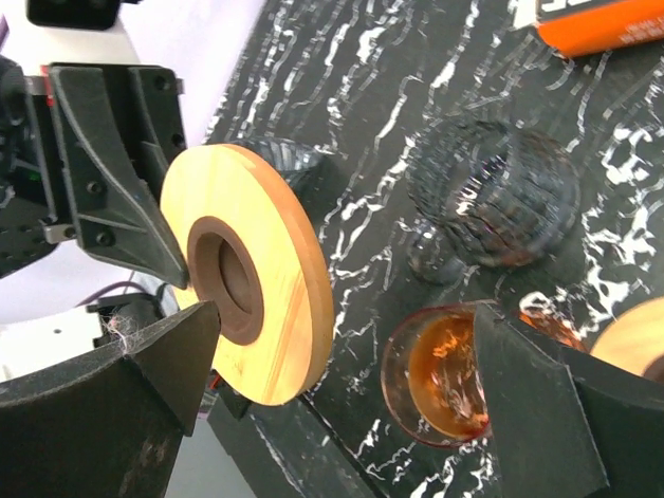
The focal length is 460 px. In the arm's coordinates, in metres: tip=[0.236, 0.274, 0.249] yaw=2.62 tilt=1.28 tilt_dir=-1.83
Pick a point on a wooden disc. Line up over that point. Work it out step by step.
Wooden disc: at (229, 206)
Going straight down, the gripper lands at: (569, 358)
Offset right in the image ≈ -0.050 m
Offset up in the image ≈ 0.047 m
Image right, in the arm's axes = (cos(yaw), sin(yaw)) = (cos(2.62), sin(2.62)) = (-0.867, 0.498)
Image up, in the arm's axes = (-sin(yaw), cos(yaw)) = (-0.498, -0.867)
Move = offset right × image right + offset up × image up = -0.050 × (-0.867, 0.498) + 0.047 × (-0.498, -0.867) = (0.020, -0.066) m
Goal = tip + move = (0.236, 0.274) + (0.020, -0.066) = (0.256, 0.208) m
Length of the move = √(0.020² + (-0.066)²) = 0.069 m
Already lined up (within 0.02 m)? 0.069 ≥ 0.02, so no
